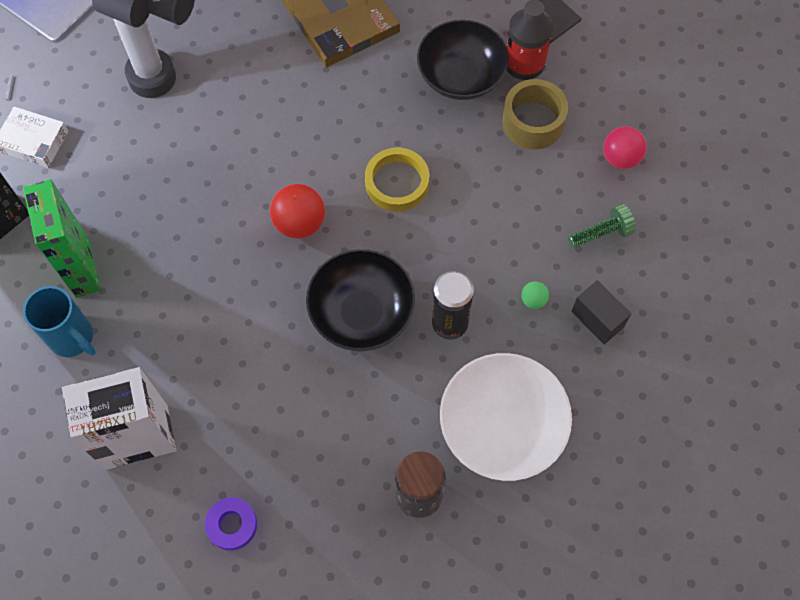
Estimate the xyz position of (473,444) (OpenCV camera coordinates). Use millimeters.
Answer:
(102, 201, 1473)

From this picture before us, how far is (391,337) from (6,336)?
562 millimetres

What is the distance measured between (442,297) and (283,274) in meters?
0.283

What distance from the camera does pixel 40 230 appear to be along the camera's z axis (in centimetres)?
140.1

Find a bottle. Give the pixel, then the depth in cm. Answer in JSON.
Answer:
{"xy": [529, 41], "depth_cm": 161.7}

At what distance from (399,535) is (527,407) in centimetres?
25.4

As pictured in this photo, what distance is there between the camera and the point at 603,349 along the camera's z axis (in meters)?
1.533

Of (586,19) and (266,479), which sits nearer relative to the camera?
(266,479)

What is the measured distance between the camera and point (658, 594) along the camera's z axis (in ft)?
4.600

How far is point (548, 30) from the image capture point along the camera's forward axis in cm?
162.0

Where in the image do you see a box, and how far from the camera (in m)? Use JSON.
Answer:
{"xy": [31, 137], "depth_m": 1.639}

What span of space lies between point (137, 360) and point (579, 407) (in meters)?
0.637

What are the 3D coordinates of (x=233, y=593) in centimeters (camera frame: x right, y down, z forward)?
(-22.1, 38.9, 140.4)

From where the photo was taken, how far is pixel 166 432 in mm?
1427

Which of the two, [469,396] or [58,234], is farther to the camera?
[469,396]

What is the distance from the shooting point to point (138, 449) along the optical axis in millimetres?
1424

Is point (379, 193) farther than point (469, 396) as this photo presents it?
Yes

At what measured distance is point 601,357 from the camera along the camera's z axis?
1528mm

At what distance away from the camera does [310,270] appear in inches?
62.29
